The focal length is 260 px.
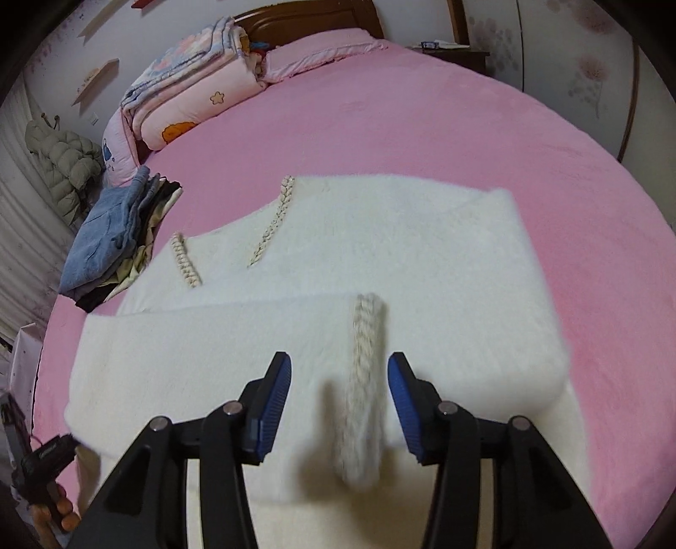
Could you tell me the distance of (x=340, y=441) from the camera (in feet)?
0.49

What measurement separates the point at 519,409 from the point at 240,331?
0.23 meters

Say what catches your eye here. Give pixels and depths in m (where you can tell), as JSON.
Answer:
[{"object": "wooden headboard", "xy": [304, 16]}, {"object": "puffy jacket", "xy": [58, 160]}, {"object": "pink bed cover", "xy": [464, 126], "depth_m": 0.304}, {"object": "braided sleeve cuff", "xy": [365, 372], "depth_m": 0.160}, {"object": "white fluffy sweater", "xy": [380, 236], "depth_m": 0.211}]

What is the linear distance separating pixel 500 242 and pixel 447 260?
0.05m

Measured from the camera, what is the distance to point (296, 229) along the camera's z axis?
9.89 inches

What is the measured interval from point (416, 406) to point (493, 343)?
8.1 cm

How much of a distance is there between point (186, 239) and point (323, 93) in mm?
560

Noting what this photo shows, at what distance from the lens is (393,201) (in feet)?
0.76

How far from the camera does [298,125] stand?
0.45 m

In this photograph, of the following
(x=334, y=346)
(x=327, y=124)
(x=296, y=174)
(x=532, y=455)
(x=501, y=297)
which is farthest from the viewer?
(x=327, y=124)

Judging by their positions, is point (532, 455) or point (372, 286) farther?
point (372, 286)

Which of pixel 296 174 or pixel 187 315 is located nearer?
pixel 187 315

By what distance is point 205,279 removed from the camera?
26.3 centimetres

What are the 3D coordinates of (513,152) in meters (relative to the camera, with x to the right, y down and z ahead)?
(0.231, -0.183, 0.247)

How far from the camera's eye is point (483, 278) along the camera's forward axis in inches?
6.19

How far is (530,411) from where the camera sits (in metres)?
0.11

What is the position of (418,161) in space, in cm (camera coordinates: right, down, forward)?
(9.8, -16.0, 28.0)

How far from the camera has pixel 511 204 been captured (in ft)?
0.62
